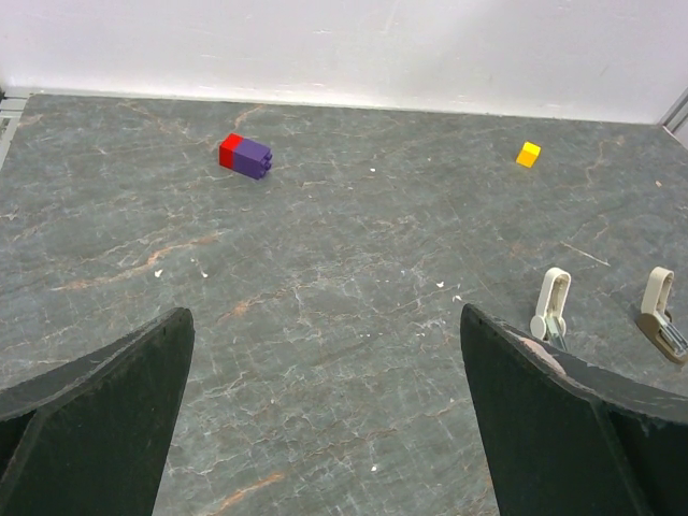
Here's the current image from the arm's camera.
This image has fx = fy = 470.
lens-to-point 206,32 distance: 25.3 in.
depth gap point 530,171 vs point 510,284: 6.3 in.
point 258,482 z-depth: 14.8 in.
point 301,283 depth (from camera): 20.0 in.
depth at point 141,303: 17.9 in.
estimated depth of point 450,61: 29.5 in.
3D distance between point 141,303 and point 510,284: 16.5 in.
